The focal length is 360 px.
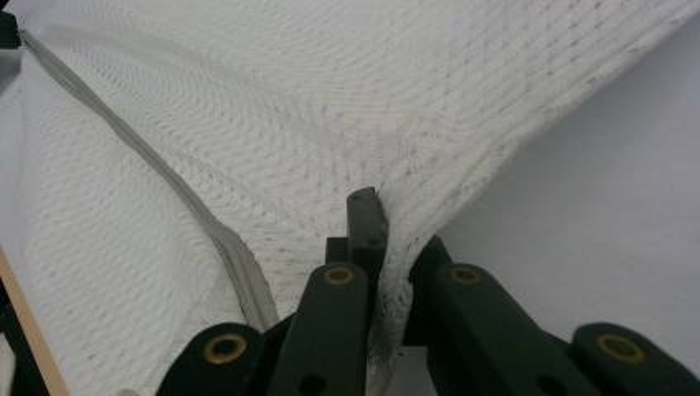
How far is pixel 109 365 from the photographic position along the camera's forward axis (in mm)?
131

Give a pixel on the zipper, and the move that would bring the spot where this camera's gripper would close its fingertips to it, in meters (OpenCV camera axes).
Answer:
(165, 177), offset (-0.098, -0.019, 0.061)

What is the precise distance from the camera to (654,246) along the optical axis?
0.099 metres

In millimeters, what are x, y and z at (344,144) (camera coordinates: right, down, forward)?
(-2, -19, 126)

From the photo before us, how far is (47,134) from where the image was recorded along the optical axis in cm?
21.5

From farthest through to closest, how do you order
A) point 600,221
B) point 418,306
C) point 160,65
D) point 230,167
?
point 160,65, point 230,167, point 600,221, point 418,306

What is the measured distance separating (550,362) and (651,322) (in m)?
0.071

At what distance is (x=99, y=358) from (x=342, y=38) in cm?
16.6

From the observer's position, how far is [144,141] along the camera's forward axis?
0.619 ft

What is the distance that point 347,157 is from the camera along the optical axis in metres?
0.123

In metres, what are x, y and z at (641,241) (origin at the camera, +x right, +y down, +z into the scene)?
(0.083, 0.012, 0.101)

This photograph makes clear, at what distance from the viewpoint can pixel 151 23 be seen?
0.217 m

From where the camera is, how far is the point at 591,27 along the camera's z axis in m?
0.095

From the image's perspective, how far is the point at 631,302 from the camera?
98 millimetres

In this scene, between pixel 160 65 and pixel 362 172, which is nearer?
pixel 362 172

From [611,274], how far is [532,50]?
6.8cm

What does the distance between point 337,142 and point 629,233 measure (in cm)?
9.4

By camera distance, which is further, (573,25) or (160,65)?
(160,65)
